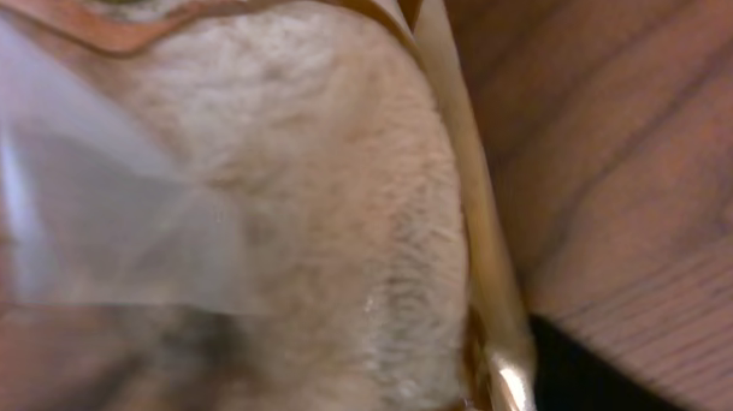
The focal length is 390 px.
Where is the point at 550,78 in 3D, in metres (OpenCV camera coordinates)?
(0.042, -0.029, 0.090)

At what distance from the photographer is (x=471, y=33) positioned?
0.09 metres

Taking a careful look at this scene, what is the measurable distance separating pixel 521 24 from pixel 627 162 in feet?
0.14

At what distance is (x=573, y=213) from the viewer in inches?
3.75

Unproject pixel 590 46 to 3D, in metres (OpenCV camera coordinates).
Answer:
(0.050, -0.036, 0.088)

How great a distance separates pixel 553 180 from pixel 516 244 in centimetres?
1.7

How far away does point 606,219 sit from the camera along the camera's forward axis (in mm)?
95

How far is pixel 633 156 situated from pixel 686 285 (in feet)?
0.12

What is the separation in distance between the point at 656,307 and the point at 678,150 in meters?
0.04

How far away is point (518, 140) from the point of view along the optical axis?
0.09 meters

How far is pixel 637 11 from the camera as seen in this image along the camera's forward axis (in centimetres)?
8.7

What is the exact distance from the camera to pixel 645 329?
99 mm

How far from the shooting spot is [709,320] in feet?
0.32

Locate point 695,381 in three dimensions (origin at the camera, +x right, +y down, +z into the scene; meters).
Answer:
(0.085, 0.046, 0.101)

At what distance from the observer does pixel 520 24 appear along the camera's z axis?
0.09 meters

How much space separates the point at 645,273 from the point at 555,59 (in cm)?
5.7

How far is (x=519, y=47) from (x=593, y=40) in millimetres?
17

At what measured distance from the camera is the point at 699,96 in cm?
9.0
